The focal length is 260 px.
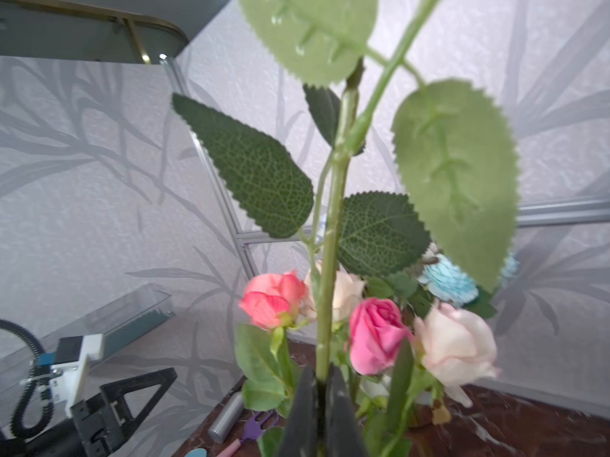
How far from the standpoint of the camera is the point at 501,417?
497mm

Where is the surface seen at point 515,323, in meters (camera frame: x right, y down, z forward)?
(0.445, 0.188, 0.517)

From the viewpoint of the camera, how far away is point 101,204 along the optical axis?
67.3cm

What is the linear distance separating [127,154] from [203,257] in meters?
0.341

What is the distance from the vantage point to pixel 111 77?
0.704m

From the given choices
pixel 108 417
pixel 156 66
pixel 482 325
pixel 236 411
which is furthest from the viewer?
pixel 156 66

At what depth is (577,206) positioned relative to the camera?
0.374 meters

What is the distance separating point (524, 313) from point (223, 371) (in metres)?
0.871

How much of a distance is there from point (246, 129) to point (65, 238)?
74.9 cm

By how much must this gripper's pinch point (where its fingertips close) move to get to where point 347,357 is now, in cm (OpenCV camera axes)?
(3.7, 6.8, 15.5)

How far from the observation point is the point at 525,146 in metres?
0.410

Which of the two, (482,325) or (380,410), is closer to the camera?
(482,325)

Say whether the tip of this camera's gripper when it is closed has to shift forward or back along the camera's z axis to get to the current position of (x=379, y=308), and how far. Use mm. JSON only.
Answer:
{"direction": "forward", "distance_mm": 119}

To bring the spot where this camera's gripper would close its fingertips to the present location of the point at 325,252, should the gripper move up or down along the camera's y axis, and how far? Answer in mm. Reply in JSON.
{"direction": "up", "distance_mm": 43}

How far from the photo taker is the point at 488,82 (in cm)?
40.9

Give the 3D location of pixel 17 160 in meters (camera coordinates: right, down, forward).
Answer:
(-0.599, -0.132, 0.571)

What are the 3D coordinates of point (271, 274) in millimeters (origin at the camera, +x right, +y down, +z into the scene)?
(-38, 50, 297)

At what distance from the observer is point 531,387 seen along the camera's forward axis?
0.532 meters

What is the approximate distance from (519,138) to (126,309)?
0.927 m

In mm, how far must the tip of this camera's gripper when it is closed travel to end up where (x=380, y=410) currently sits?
179

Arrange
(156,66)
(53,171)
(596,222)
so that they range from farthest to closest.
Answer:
1. (156,66)
2. (53,171)
3. (596,222)

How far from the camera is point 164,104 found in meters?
0.799

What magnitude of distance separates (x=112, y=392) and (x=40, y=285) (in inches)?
17.44

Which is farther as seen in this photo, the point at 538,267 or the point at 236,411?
the point at 236,411

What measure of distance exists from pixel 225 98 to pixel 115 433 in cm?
71.8

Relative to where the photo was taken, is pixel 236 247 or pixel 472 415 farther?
pixel 236 247

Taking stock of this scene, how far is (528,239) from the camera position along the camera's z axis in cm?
45.3
